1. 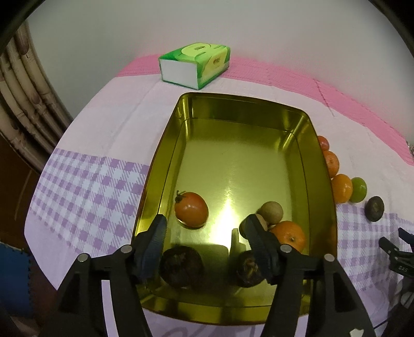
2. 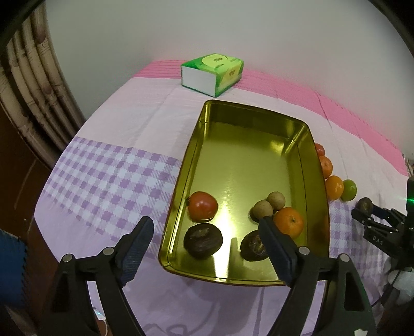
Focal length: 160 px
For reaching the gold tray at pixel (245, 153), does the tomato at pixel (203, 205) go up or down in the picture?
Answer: Up
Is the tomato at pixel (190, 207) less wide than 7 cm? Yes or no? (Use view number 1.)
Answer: Yes
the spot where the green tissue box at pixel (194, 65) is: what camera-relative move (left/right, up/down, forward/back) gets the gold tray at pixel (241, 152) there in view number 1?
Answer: Left by 6.5 cm, up by 16.1 cm, forward by 2.8 cm
